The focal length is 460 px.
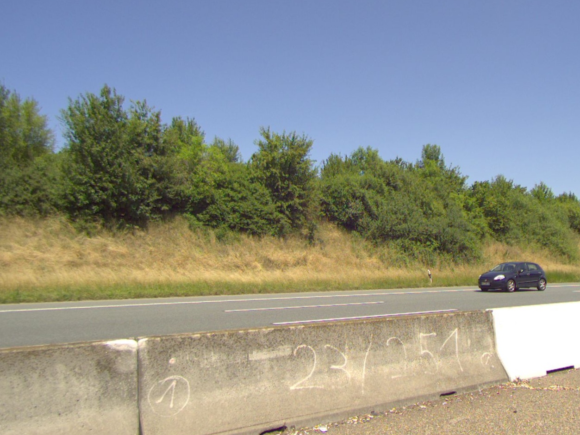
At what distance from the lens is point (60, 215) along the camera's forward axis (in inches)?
978

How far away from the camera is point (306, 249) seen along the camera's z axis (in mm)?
29390

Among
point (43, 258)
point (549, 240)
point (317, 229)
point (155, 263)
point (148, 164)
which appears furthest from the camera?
point (549, 240)

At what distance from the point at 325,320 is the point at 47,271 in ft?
43.8

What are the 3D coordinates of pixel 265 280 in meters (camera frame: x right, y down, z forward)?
(-1.16, 2.98, 22.48)

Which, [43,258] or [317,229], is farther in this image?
[317,229]

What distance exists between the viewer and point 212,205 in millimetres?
28783

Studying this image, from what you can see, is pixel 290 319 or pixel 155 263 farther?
pixel 155 263

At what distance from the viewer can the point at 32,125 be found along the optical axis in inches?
1108

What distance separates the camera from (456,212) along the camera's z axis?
37.8 m

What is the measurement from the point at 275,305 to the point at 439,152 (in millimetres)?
41279

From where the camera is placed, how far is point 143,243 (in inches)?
996

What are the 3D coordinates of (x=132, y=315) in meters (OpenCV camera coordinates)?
(-4.04, 2.44, 11.95)

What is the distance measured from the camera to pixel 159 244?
84.5 feet

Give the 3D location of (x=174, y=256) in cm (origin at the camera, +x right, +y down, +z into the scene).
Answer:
(-610, 201, 2467)

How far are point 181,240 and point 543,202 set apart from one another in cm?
4371

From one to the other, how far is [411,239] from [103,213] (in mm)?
20257

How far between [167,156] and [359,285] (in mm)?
13550

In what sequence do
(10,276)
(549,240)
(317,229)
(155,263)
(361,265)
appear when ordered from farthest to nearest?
(549,240) → (317,229) → (361,265) → (155,263) → (10,276)

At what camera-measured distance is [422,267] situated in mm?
30560

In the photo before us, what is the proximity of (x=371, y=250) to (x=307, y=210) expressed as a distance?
6192 mm

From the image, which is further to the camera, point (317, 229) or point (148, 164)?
point (317, 229)

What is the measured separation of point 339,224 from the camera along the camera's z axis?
34293 millimetres
